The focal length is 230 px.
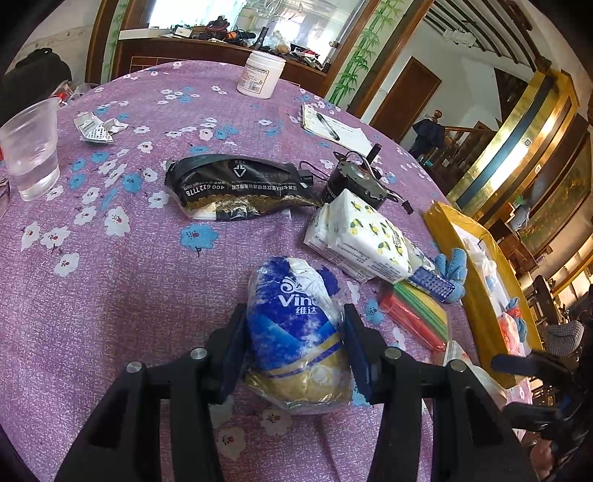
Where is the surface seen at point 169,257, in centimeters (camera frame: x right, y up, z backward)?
(-8.3, -0.5, -13.3)

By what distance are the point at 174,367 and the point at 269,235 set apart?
12.9 centimetres

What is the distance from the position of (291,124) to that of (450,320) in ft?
1.300

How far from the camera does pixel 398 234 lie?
0.183m

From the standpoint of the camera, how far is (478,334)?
20.3 cm

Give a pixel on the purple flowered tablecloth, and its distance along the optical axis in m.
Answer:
(148,297), 0.111 m

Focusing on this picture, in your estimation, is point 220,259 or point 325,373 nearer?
point 325,373

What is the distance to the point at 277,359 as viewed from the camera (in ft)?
0.294

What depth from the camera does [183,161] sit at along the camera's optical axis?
0.146 m

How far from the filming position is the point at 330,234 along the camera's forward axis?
16.0cm

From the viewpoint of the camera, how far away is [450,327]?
0.661ft

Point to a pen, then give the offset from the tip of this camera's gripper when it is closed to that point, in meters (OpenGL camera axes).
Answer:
(328,126), offset (0.070, 0.301, -0.311)

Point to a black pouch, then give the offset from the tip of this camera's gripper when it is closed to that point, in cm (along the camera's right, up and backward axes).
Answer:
(241, 185), offset (-4.2, 8.4, -3.7)

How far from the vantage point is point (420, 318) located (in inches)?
6.63

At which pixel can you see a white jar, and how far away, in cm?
(259,74), 37.8 cm

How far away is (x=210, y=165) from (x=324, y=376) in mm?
150

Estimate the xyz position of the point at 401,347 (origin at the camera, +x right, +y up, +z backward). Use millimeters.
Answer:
(87, -80, -161)

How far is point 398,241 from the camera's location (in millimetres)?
174

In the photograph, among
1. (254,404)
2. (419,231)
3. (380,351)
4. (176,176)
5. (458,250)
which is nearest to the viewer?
(380,351)

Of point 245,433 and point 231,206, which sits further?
point 231,206

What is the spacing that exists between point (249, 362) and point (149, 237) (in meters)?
0.107
